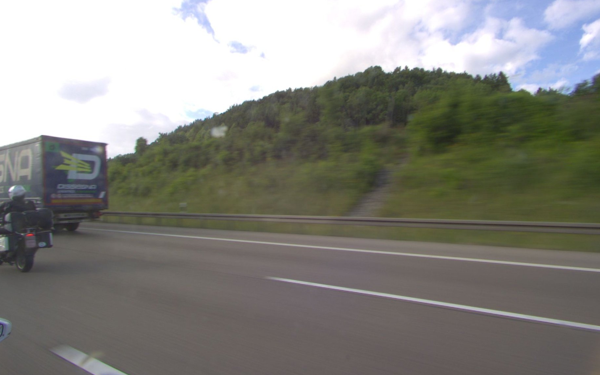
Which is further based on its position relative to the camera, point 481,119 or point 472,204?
point 481,119

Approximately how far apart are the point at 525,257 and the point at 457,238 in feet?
12.8

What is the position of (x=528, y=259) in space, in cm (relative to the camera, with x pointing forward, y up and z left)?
(795, -171, -563)

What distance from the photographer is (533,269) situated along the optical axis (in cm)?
690

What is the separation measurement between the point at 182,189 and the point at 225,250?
20.4 m

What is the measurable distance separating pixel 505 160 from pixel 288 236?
12.3m

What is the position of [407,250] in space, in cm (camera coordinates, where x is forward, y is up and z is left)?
(946, -177, -315)

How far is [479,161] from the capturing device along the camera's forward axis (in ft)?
65.7

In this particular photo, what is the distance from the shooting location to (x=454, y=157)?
2199 centimetres

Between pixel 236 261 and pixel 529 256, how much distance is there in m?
7.55

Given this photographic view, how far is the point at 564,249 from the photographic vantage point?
1013 centimetres

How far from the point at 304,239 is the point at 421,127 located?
1584 cm

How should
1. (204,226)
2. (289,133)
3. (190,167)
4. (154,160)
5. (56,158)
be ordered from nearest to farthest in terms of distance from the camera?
(56,158) → (204,226) → (289,133) → (190,167) → (154,160)

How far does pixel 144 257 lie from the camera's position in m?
8.49

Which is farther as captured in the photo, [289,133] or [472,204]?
[289,133]

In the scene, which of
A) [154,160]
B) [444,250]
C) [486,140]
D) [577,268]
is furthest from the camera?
[154,160]

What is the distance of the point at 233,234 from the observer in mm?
14027

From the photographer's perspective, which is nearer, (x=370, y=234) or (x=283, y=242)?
(x=283, y=242)

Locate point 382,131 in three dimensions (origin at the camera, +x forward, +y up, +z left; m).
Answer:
(28.38, 4.73, -7.23)

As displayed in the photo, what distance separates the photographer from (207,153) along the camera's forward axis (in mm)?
37717

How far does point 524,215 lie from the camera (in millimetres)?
14007

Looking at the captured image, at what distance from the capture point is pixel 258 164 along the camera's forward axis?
106 feet

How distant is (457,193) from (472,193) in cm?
71
